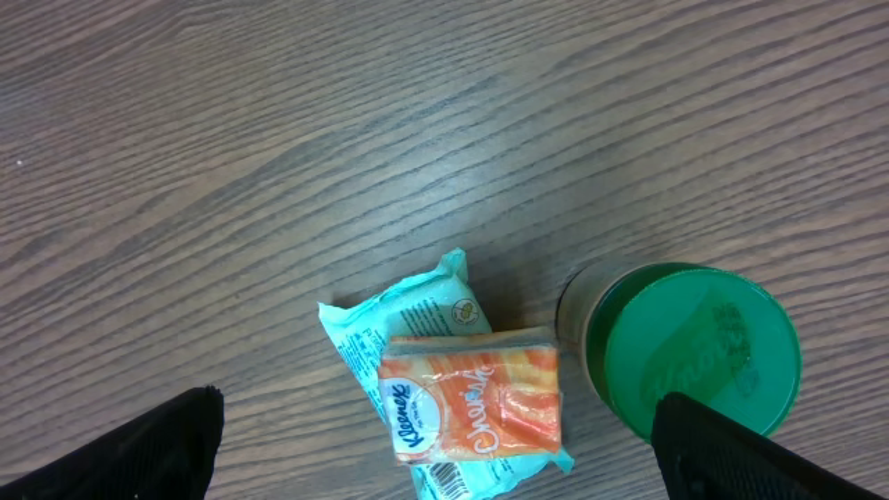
Suppose a caption reads 'the orange packet at 467,386 appears on the right side of the green cap at 702,338'. Is the caption correct?
Answer: No.
If the image were flipped only top to bottom, which side of the green cap at 702,338 would the orange packet at 467,386 be on, left or right?
Answer: Left.
